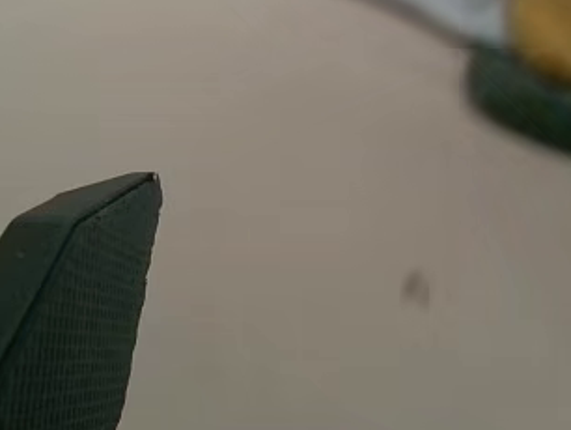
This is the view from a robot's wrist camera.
Can you tell how far the surface at [383, 90] is from the camera?
a. 41.4 cm b. 15.7 cm c. 9.7 cm d. 25.5 cm
d. 25.5 cm
Can you tell how far the surface at [105, 376] is from the camera?
a. 8.3 cm b. 5.8 cm
a. 8.3 cm
the depth at the surface at [547, 38]?
a. 54.4 cm b. 12.0 cm c. 25.6 cm d. 5.6 cm
c. 25.6 cm
